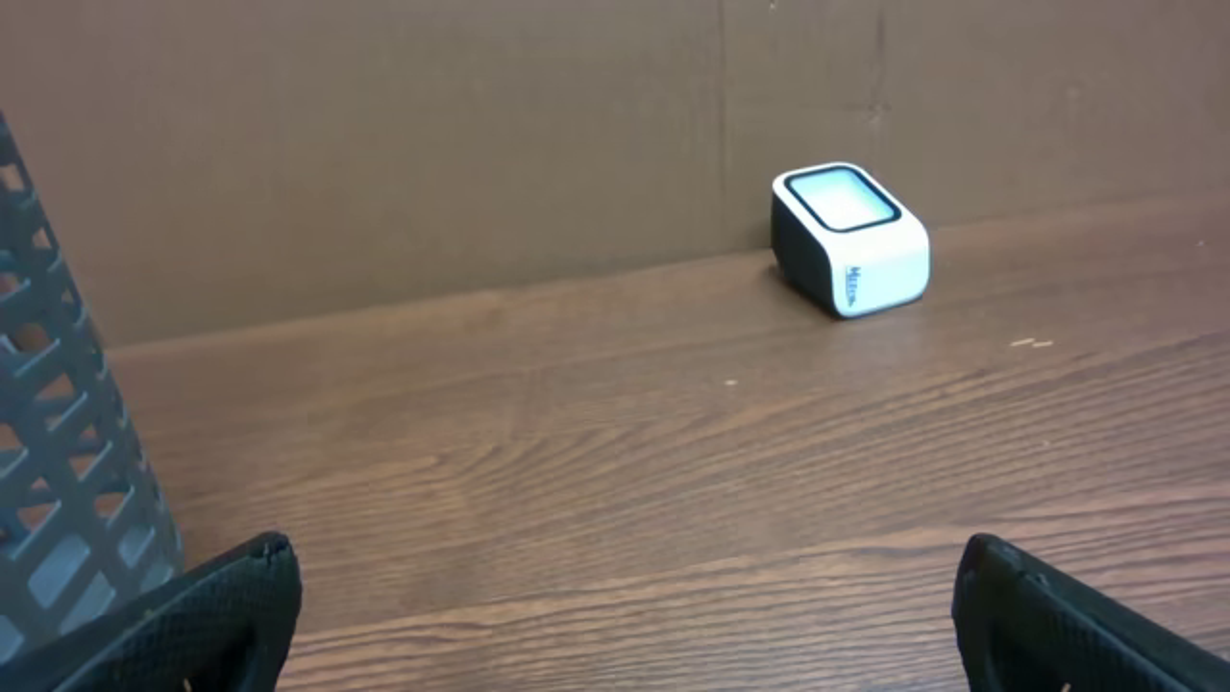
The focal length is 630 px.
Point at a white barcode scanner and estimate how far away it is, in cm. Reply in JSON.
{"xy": [852, 248], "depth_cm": 46.4}
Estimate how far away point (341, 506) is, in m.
0.361
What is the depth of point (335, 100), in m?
0.527
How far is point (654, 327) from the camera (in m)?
0.510
